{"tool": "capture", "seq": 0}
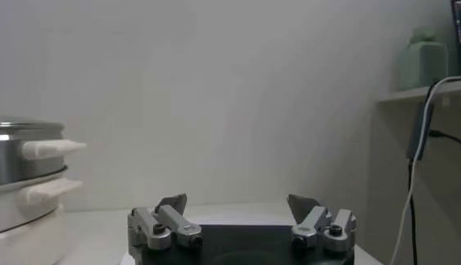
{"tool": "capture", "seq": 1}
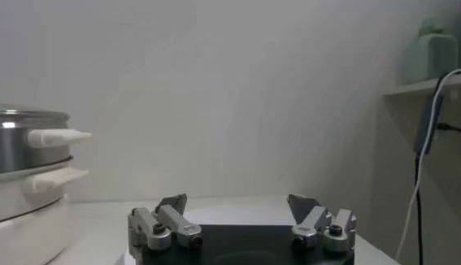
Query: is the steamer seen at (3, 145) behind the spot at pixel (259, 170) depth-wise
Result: Nope.
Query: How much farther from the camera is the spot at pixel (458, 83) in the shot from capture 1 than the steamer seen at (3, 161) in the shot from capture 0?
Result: 24.0 cm.
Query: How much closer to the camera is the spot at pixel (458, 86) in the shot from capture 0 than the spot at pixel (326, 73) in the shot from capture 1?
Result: 21.0 cm.
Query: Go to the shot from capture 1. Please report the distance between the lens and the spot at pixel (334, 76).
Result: 76.5 cm.
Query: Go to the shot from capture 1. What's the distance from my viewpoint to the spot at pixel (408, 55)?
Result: 78.5 cm.
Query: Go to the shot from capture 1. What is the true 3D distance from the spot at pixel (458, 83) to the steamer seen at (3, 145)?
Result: 79.5 cm.
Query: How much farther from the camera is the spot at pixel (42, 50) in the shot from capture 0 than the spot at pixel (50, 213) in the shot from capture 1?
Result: 28.7 cm.
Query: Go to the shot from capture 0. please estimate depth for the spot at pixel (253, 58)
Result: 74.1 cm.
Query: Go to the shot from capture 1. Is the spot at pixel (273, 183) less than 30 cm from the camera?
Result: Nope.
